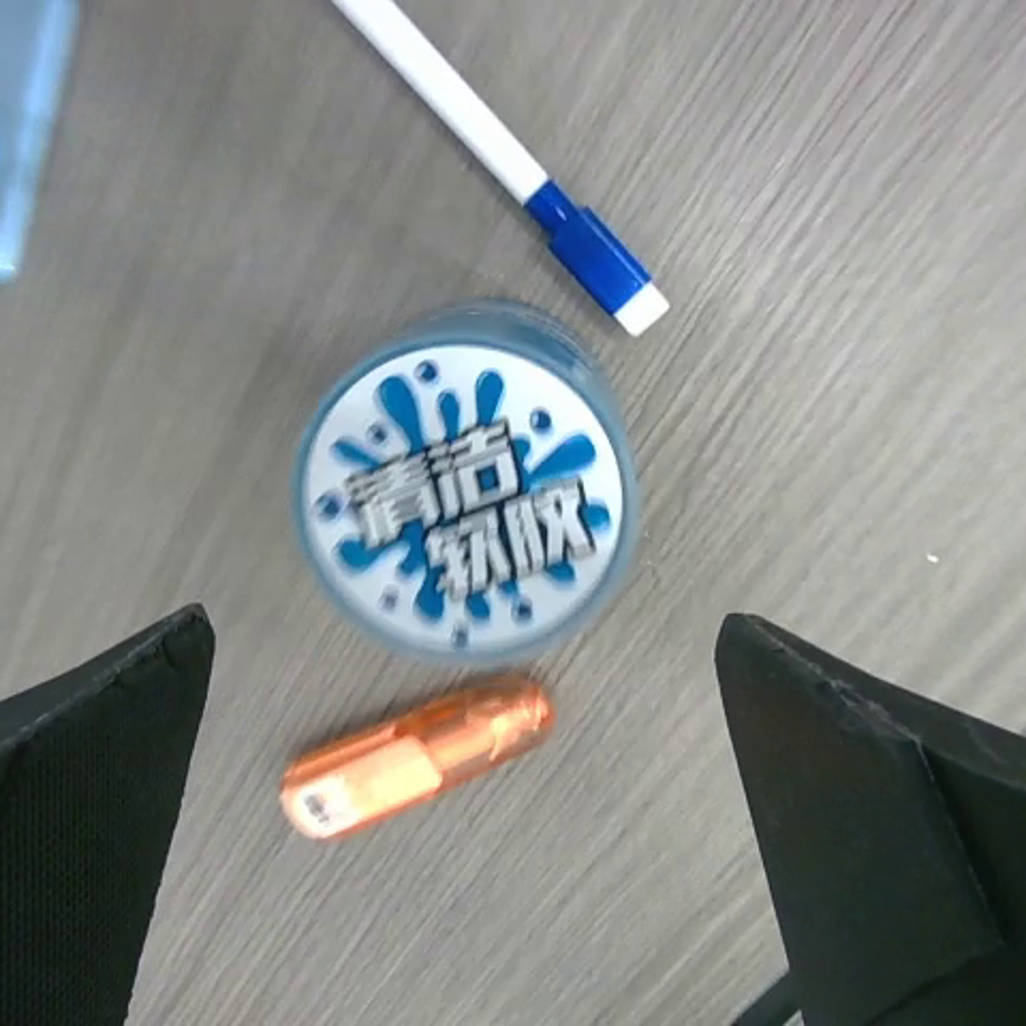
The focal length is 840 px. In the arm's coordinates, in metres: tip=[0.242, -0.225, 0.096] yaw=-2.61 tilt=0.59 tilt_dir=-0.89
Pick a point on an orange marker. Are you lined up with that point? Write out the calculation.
Orange marker: pixel (364, 779)
Spot straight below the gripper: (478, 597)
Offset right in the picture ≈ -0.040 m
Offset up in the picture ≈ -0.082 m
Picture right, in the arm's axes = (cos(yaw), sin(yaw)) = (cos(-2.61), sin(-2.61)) = (-0.862, -0.507)
Picture up, in the arm's axes = (-sin(yaw), cos(yaw)) = (0.507, -0.862)
Move = offset right × picture right + offset up × picture up = -0.040 × (-0.862, -0.507) + (-0.082) × (0.507, -0.862) = (-0.007, 0.091) m
Goal = tip + move = (0.242, -0.225) + (-0.007, 0.091) = (0.235, -0.134) m
Length of the move = √((-0.007)² + 0.091²) = 0.091 m
Lined up (within 0.02 m)? 0.091 ≥ 0.02, so no
